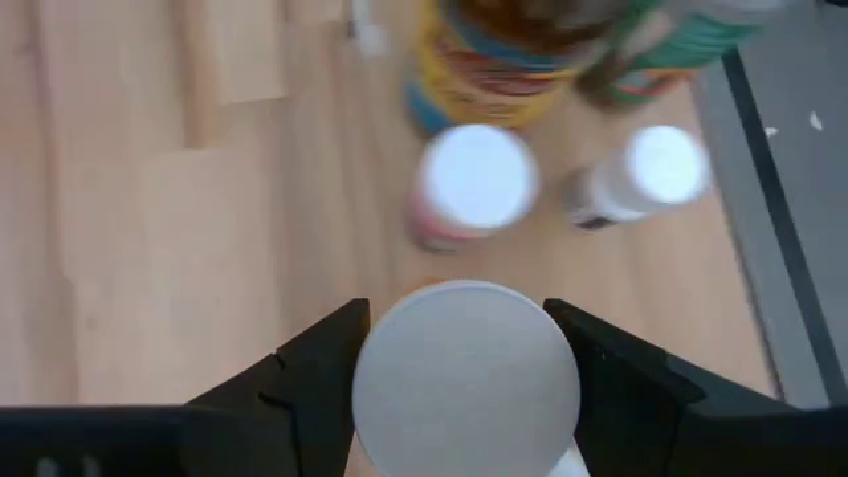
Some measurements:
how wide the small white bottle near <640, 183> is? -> ~1.2 inches
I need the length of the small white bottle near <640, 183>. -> ~2.8 inches
